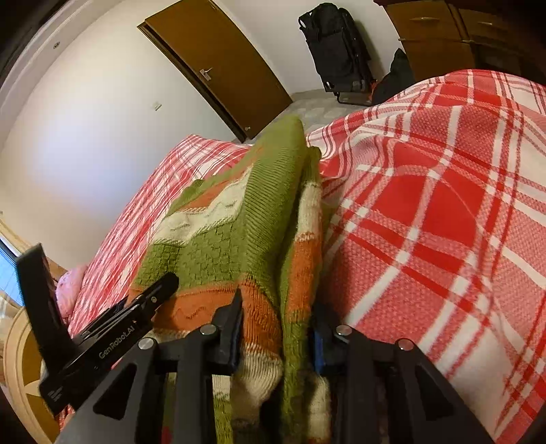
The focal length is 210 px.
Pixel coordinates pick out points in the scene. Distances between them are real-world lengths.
<question>Any idea how far point <182, 99> is from point <388, 140>?</question>
<answer>Around 238.9 cm, point to point.</answer>
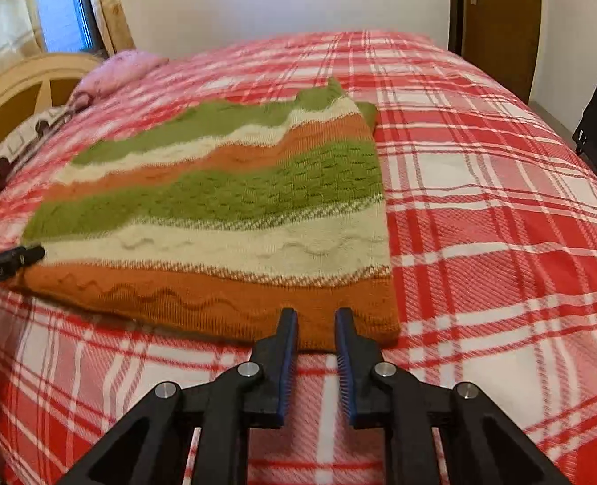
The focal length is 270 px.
<question>Any idea how far point <195, 58> is from point <503, 342>?</question>
<answer>Around 136.5 cm, point to point.</answer>
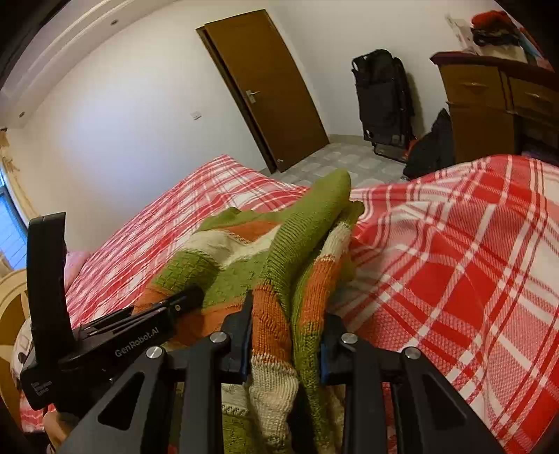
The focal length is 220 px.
<question>Any idea how far point <317, 230> is from point <400, 139>?</question>
<answer>Around 166.1 cm, point to point.</answer>
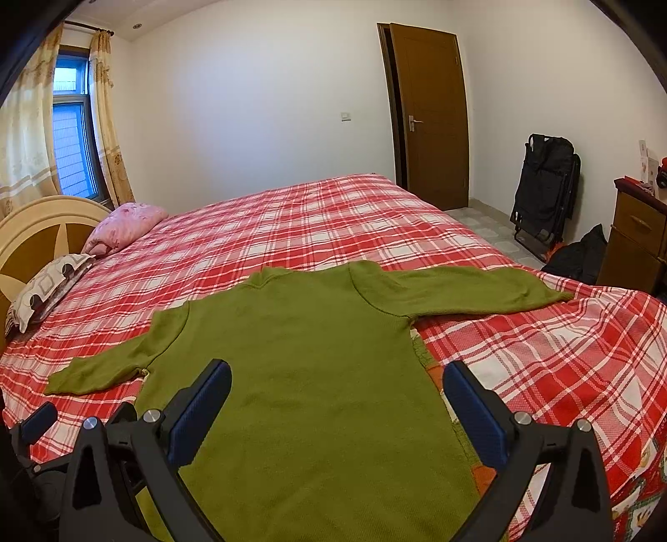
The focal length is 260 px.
<question>Any idea how far point <201, 398> is from point <292, 192>?</question>
<answer>Around 127.7 cm, point to point.</answer>
